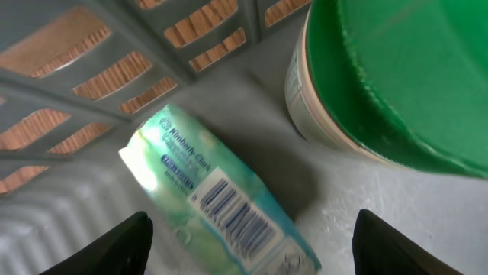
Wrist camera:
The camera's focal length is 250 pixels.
What's the depth of the white label @ <252, 234> in this frame? Round it. Use a full sentence.

From where the picture was taken, the white label @ <252, 234> is about 8 centimeters away.

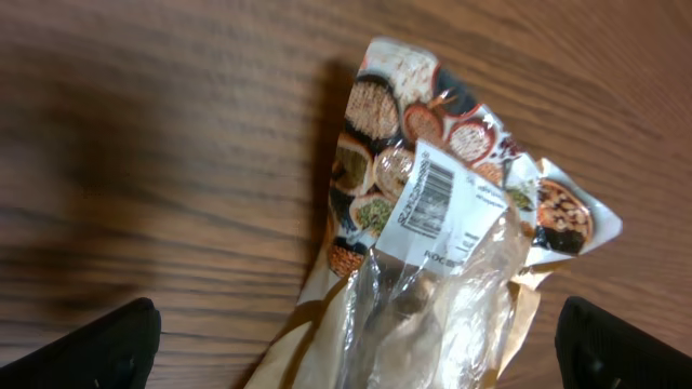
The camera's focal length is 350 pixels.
What's the depth of the white label @ <450, 205> in this frame? Round it. Use a full sentence.

From where the picture was taken, the white label @ <450, 205> is about 12 centimeters away.

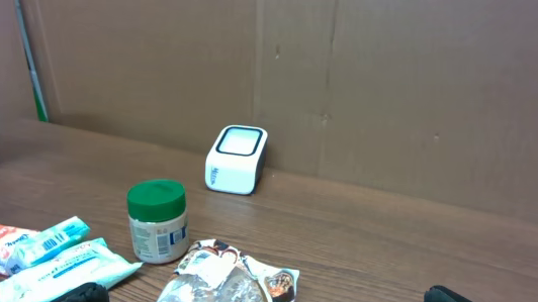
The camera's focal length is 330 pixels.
What's the depth of the packet @ <86, 264> in this frame? Round it. Use a full sentence.

From where the picture was taken, the packet @ <86, 264> is about 34 centimeters away.

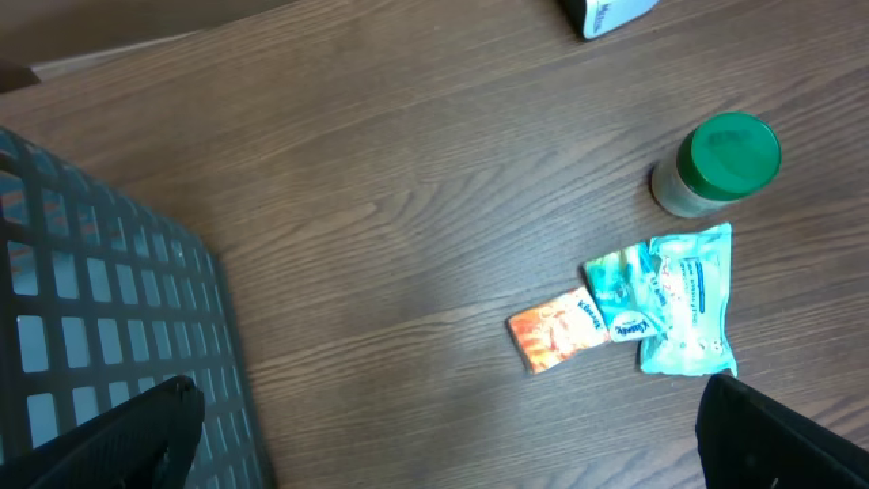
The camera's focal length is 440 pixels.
What's the depth of the jar in this frame? Round it. Use a full sentence.

From where the picture was taken, the jar is about 33 centimeters away.

